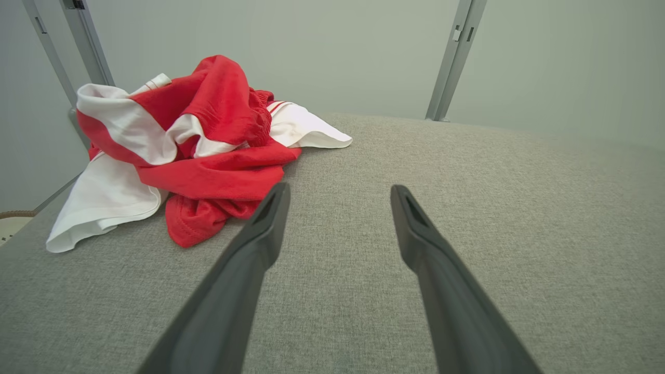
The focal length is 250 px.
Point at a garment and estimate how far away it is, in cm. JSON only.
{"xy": [190, 139], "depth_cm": 21.3}
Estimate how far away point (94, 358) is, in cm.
14.1
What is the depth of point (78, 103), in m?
0.176
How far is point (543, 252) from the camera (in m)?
0.218
